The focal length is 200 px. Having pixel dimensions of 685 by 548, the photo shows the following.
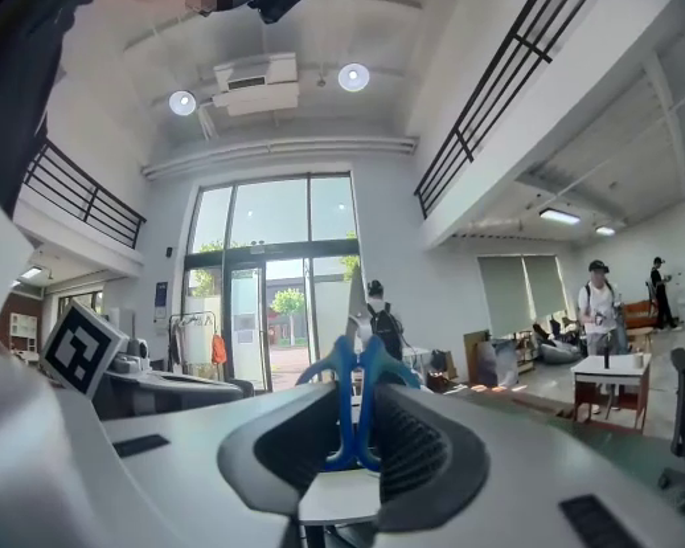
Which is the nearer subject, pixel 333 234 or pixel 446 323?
pixel 446 323

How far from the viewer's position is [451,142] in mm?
2539

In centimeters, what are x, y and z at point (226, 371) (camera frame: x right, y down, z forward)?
(-204.0, 165.5, 302.2)

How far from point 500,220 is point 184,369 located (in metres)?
6.265

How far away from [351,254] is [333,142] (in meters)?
2.418

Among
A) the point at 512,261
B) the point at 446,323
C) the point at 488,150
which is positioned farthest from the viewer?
the point at 512,261

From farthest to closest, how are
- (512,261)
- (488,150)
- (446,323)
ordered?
(512,261) > (446,323) > (488,150)

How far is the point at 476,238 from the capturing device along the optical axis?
145.59 inches

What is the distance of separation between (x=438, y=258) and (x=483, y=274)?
3.711 feet

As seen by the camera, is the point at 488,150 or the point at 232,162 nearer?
the point at 488,150

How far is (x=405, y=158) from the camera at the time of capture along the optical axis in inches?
164.82

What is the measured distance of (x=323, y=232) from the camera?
3871 millimetres

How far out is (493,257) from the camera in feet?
12.143

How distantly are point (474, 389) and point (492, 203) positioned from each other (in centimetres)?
280.4

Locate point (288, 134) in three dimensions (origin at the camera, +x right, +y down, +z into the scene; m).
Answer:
(-1.203, -3.037, 3.854)

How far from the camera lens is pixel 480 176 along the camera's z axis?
6.163 ft

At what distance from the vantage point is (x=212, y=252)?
3566 millimetres

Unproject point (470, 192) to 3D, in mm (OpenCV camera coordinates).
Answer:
(1563, -1037, 2110)

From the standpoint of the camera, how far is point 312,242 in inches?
147.83

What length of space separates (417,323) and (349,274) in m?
1.494

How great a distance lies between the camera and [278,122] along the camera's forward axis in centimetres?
396.0

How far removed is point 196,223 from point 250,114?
8.688 feet

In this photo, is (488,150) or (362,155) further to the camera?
(362,155)
